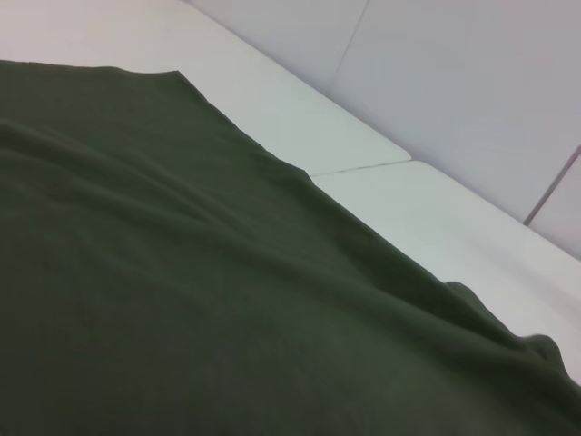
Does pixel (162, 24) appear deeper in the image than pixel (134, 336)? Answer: yes
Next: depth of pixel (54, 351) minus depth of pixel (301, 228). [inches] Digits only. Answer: -8.3
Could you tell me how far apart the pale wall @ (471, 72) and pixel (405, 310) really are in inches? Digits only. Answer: 19.4
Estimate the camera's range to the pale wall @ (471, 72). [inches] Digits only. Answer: 31.5
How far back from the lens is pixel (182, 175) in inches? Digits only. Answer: 19.8
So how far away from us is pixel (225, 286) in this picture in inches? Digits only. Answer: 15.3
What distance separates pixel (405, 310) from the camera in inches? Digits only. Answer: 17.1
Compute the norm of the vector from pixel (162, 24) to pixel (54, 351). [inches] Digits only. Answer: 28.2
